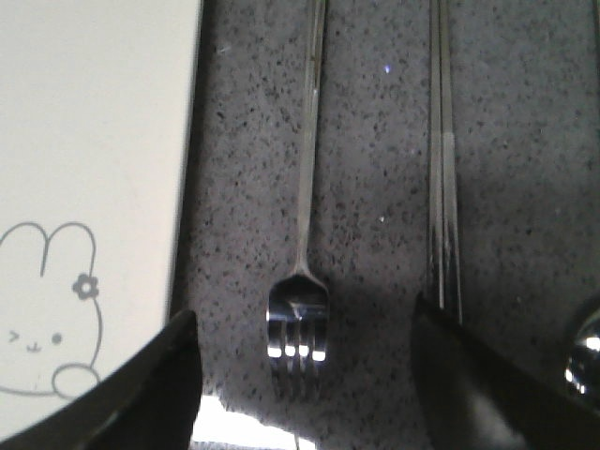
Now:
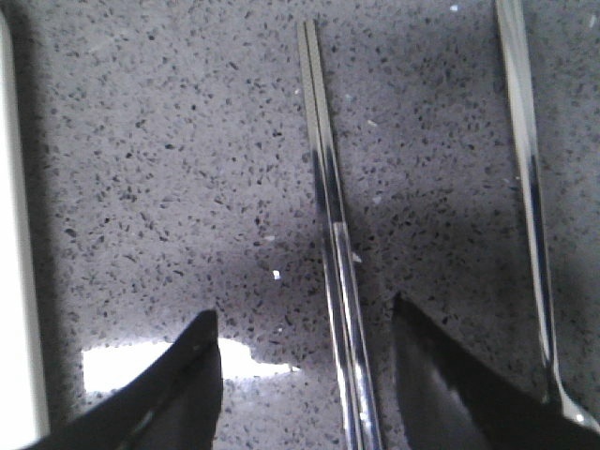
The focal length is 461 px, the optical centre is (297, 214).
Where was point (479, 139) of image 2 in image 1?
[572, 87]
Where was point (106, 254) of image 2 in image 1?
[246, 136]
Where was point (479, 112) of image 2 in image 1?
[574, 67]
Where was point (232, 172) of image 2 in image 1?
[361, 86]
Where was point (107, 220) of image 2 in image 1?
[252, 110]
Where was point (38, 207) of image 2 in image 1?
[198, 92]
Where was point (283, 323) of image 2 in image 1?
[385, 212]
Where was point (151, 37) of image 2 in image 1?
out of view
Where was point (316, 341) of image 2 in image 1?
[412, 231]
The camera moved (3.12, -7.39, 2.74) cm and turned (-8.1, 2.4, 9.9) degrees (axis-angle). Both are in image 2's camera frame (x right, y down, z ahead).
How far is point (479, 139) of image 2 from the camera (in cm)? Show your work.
Match in image 1: (572, 87)
Lens distortion: small
Without the rotation = (572, 87) rotated by (8.1, -2.4, -9.9) degrees = (529, -29)
Disparity in y = -29 - 139 = -168 px
Pixels from centre = -29 - 214 = -243 px
Depth = (focal length * move down - pixels from centre * move ahead) / disparity = (461 * (-7.39) - (-243) * 2.74) / (-168) = (-3406.79 - (-665.82)) / (-168) = -2740.97 / (-168) = 16.3 cm
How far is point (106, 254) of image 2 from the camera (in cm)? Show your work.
Match in image 1: (246, 136)
Lens distortion: small
Without the rotation = (246, 136) rotated by (8.1, -2.4, -9.9) degrees = (205, 79)
Disparity in y = 79 - 254 = -175 px
Pixels from centre = 79 - 214 = -135 px
Depth = (focal length * move down - pixels from centre * move ahead) / disparity = (461 * (-7.39) - (-135) * 2.74) / (-175) = (-3406.79 - (-369.9)) / (-175) = -3036.89 / (-175) = 17.4 cm
